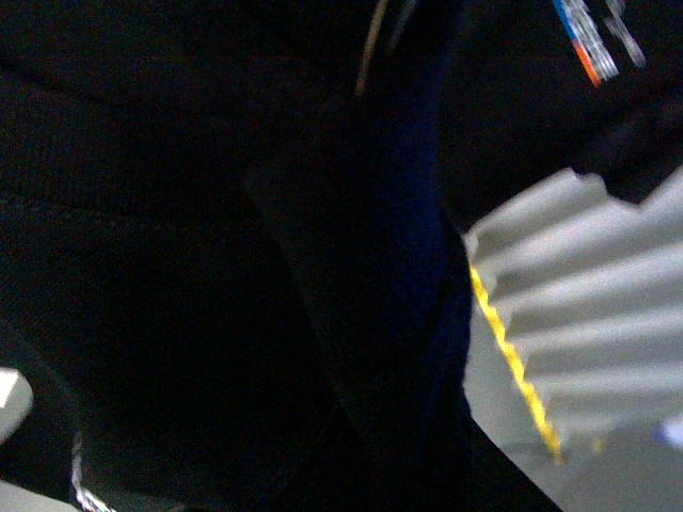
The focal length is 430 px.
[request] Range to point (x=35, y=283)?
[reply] I'd estimate 9 centimetres.
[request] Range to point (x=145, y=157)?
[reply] I'd estimate 9 centimetres.
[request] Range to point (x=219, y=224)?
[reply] I'd estimate 9 centimetres.
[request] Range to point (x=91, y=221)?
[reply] I'd estimate 9 centimetres.
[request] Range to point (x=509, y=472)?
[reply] I'd estimate 6 centimetres.
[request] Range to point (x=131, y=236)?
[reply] I'd estimate 9 centimetres.
